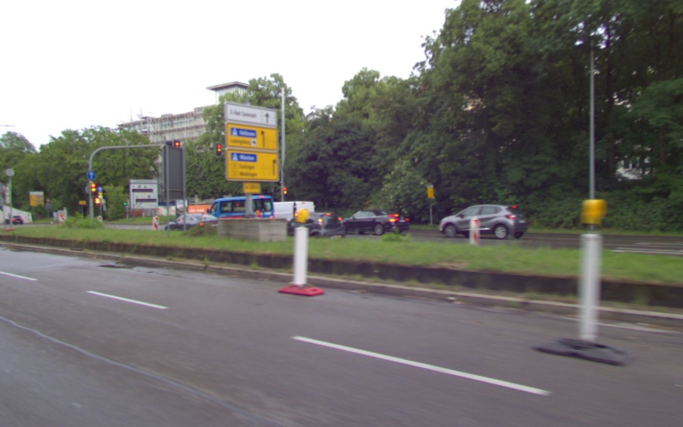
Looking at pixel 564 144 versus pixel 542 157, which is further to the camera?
pixel 564 144

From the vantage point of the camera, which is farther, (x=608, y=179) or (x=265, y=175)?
(x=608, y=179)

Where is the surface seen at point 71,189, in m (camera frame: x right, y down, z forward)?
(-42.10, -3.60, 79.74)

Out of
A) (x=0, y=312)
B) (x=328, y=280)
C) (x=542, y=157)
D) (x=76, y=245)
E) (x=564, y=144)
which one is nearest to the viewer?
(x=0, y=312)

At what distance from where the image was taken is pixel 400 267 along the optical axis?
10353mm

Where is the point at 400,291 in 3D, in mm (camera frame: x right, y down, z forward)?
(1110, 1415, 9547)

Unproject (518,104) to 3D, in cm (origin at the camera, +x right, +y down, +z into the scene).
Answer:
(1005, -598, 2872)

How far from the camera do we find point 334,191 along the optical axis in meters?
41.5

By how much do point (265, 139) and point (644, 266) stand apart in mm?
12114

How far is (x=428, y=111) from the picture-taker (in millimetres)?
36902

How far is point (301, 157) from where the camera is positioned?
43.0 meters

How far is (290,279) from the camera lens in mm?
11615

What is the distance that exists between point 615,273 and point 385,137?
31290 millimetres

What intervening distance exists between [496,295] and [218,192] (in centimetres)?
5979

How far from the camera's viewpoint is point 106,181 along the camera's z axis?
76764 millimetres

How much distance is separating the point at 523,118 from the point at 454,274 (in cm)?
2280

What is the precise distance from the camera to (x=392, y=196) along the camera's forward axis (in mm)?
34948

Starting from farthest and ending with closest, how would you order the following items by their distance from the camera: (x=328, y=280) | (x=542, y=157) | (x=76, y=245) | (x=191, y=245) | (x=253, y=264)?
(x=542, y=157), (x=76, y=245), (x=191, y=245), (x=253, y=264), (x=328, y=280)

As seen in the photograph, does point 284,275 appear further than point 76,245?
No

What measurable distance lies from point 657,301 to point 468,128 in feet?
106

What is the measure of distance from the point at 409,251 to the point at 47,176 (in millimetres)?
81351

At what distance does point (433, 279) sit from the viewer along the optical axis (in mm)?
9687

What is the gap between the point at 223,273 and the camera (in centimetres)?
1319
